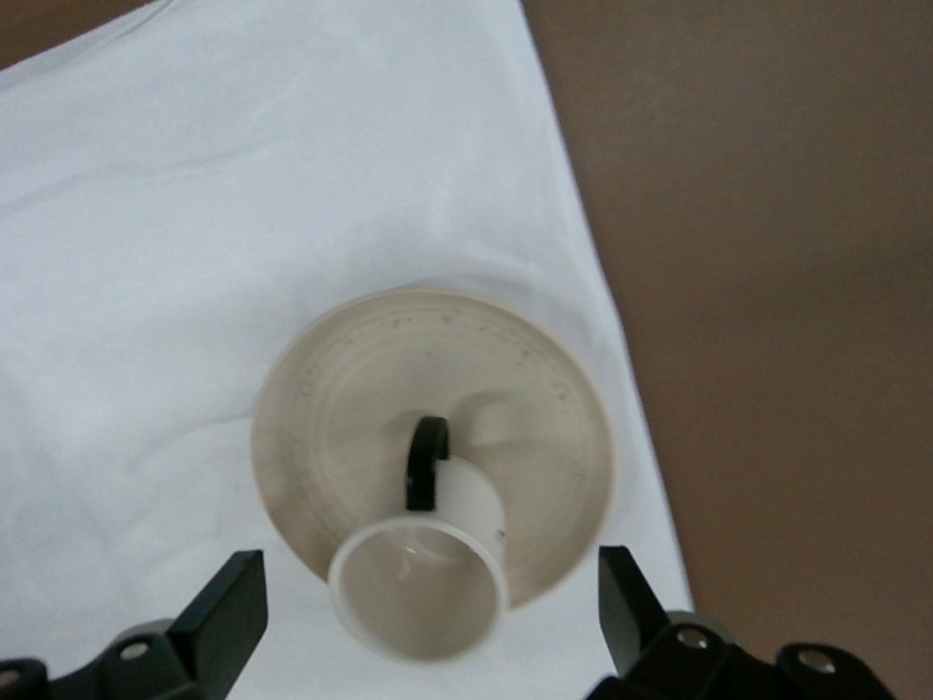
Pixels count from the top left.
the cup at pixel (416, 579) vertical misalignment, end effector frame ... 11.0 centimeters down
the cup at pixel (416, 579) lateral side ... left
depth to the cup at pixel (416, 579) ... 36.3 centimeters
